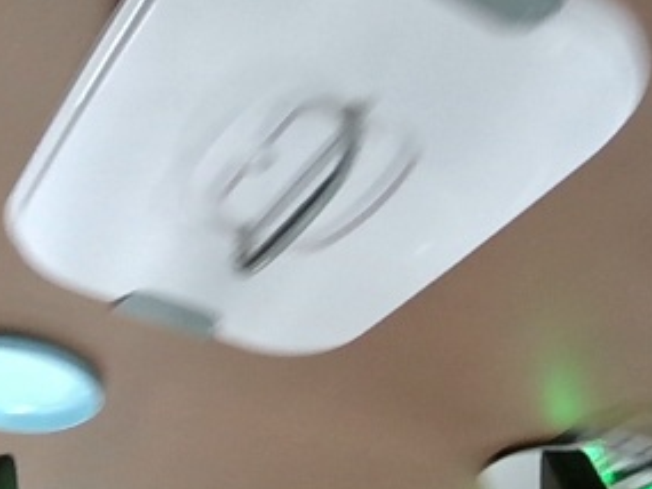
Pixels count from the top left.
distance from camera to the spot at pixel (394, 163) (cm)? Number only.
45.1
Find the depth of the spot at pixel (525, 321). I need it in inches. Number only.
33.8
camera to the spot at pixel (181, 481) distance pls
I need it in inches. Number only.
45.9
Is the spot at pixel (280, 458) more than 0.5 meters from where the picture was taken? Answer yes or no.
Yes.
